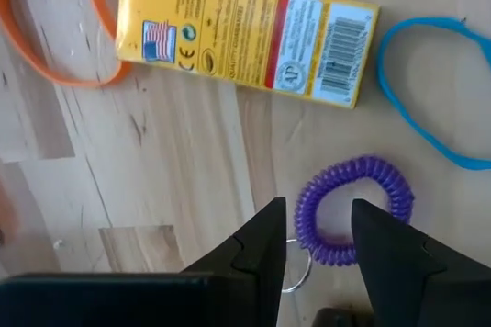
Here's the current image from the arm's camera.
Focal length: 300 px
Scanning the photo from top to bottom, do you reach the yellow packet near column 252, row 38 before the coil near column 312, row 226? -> yes
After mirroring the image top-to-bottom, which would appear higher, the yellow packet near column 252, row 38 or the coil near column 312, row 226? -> the coil
